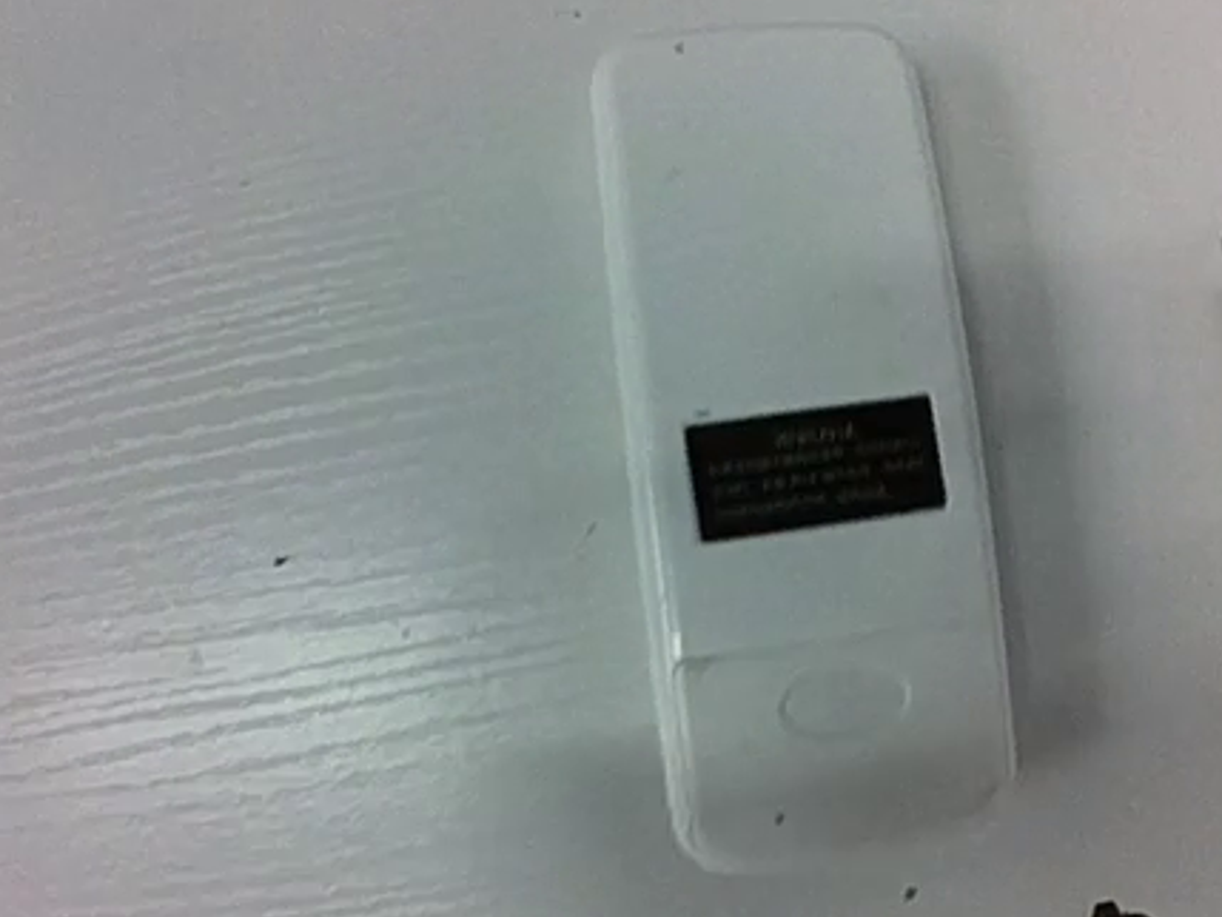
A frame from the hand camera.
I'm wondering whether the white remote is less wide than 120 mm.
yes
